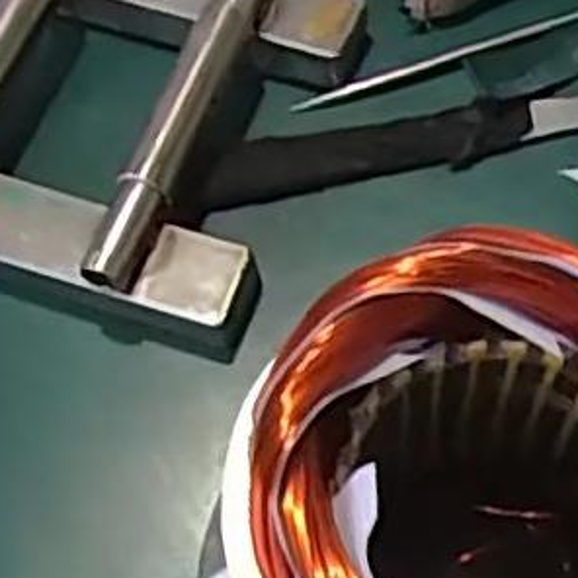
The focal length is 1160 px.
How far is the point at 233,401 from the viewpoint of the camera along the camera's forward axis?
476mm

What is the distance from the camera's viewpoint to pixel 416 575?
0.418 m

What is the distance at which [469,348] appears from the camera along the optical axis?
33.2 centimetres

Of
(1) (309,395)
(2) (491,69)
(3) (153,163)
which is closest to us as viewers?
(1) (309,395)

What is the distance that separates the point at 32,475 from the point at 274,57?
0.709 feet

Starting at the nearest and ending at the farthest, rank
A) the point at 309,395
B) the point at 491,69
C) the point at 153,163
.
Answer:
the point at 309,395
the point at 153,163
the point at 491,69

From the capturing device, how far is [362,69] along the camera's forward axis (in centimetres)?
54.1

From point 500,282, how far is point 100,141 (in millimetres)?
300

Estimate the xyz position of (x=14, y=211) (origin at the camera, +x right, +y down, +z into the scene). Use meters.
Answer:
(-0.113, -0.032, 0.490)

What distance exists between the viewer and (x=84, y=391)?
486mm

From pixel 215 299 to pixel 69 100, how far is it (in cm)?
14.9

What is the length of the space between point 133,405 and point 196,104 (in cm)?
12.8

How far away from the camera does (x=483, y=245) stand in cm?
30.8

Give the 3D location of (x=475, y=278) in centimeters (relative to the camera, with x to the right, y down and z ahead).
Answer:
(4.9, -0.3, 30.2)

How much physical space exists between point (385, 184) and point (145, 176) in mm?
108

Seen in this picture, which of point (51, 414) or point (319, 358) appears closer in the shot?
point (319, 358)

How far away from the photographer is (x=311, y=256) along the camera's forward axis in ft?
1.636

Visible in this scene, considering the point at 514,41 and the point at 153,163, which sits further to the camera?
the point at 514,41

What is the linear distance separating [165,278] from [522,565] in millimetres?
180

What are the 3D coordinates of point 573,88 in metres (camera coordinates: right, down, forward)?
(0.129, -0.091, 0.529)

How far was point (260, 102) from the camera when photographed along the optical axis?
1.761ft

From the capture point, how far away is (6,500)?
1.538 ft

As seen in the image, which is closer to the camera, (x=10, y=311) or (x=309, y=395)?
(x=309, y=395)
